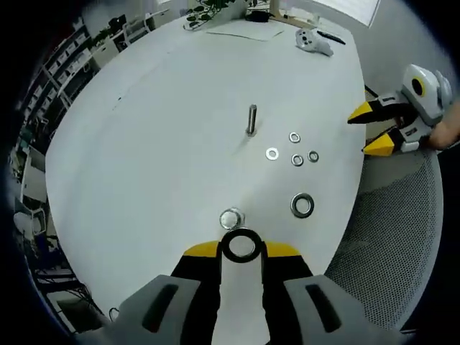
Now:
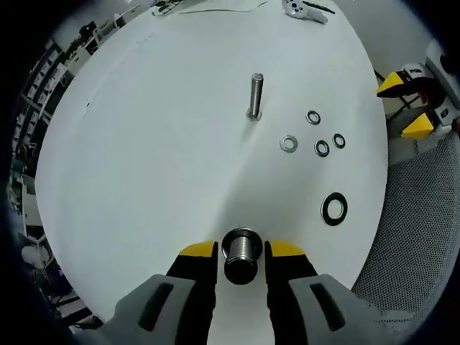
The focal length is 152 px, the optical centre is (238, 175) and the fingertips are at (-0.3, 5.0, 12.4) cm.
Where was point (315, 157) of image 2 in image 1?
[291, 166]
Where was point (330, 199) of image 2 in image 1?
[299, 198]
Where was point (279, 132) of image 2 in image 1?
[266, 146]
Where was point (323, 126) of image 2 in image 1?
[301, 145]
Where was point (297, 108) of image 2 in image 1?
[284, 130]
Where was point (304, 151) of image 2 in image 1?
[282, 161]
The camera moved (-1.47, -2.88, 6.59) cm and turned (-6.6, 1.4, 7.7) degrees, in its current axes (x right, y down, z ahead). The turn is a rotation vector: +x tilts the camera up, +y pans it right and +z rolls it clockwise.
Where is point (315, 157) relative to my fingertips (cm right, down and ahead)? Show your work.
In image 1: (291, 166)
Lens distortion: too large to triangulate
Depth ≈ 15.0 cm
Right of the camera ≈ 8.4 cm
Down from the camera ≈ -1.9 cm
From the fingertips = (right, down, depth) - fingertips = (8.4, -1.9, 15.0) - (-0.3, 5.0, 12.4) = (8.7, -6.9, 2.6) cm
Is that point where the fingertips would close? no
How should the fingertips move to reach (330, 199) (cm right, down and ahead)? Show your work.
In image 1: (299, 198)
Lens distortion: too large to triangulate
Depth ≈ 14.1 cm
Right of the camera ≈ 9.9 cm
Down from the camera ≈ 2.7 cm
From the fingertips = (right, down, depth) - fingertips = (9.9, 2.7, 14.1) - (-0.3, 5.0, 12.4) = (10.2, -2.3, 1.7) cm
Is that point where the fingertips would close? no
